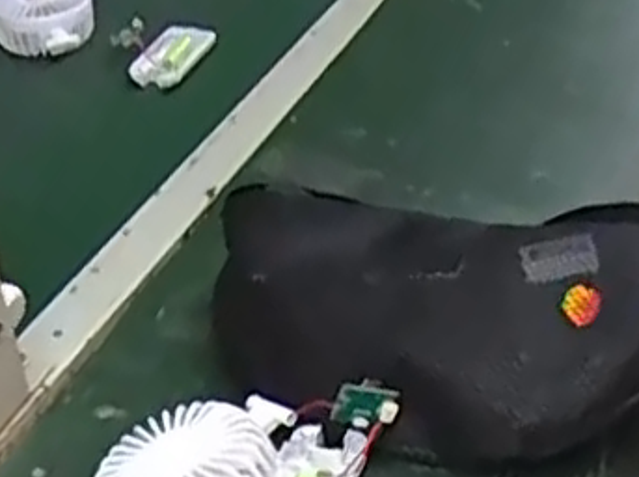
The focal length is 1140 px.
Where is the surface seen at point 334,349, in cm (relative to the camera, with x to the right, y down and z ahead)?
(0.8, 5.7, 58.8)

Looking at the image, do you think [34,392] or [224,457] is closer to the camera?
[224,457]

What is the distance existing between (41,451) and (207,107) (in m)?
0.637

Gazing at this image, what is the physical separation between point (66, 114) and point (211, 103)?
0.185 metres

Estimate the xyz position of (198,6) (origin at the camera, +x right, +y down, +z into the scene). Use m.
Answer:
(-0.127, -0.243, 1.216)

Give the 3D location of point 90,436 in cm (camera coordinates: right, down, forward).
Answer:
(-12.2, 10.6, 61.0)

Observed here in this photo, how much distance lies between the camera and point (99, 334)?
670mm

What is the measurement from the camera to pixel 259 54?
1.227m

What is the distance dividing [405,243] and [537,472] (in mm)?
148

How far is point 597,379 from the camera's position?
547 millimetres

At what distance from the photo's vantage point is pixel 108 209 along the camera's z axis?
1.091m

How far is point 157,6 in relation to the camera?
1.203m

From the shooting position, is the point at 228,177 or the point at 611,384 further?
the point at 228,177

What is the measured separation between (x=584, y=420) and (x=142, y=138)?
61.1 centimetres

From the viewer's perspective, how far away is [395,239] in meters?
0.637

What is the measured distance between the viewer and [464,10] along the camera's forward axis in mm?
1041

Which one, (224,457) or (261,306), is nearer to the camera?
(224,457)

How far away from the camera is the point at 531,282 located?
584mm

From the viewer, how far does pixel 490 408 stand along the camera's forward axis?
21.56 inches

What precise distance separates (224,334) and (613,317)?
0.214 m

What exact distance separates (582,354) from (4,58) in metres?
0.663

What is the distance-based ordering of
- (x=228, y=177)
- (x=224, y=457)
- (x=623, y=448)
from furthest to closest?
(x=228, y=177) > (x=623, y=448) > (x=224, y=457)

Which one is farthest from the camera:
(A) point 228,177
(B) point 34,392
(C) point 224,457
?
(A) point 228,177
